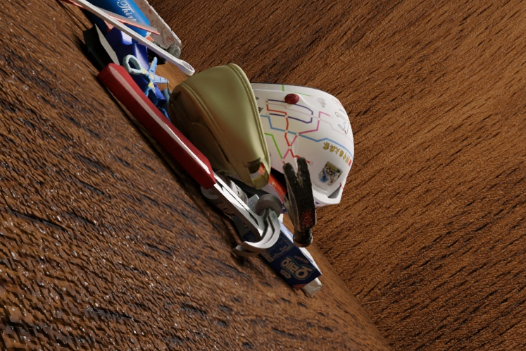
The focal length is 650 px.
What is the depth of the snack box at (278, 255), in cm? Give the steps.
Endpoints: (233, 216), (312, 295)
Actual size ≈ 18.2 cm
Size in the image = sqrt((312 - 233)^2 + (295 - 216)^2) = 112 px
Depth = focal length * actual size / size in the image = 650 * 18.2 / 112 = 105.6 cm
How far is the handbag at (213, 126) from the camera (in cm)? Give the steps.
Endpoints: (225, 64), (256, 189)
Actual size ≈ 19.2 cm
Size in the image = sqrt((256 - 225)^2 + (189 - 64)^2) = 129 px
Depth = focal length * actual size / size in the image = 650 * 19.2 / 129 = 96.7 cm
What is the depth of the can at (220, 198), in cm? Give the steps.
Endpoints: (200, 186), (235, 215)
Actual size ≈ 6.6 cm
Size in the image = sqrt((235 - 200)^2 + (215 - 186)^2) = 45 px
Depth = focal length * actual size / size in the image = 650 * 6.6 / 45 = 95.3 cm
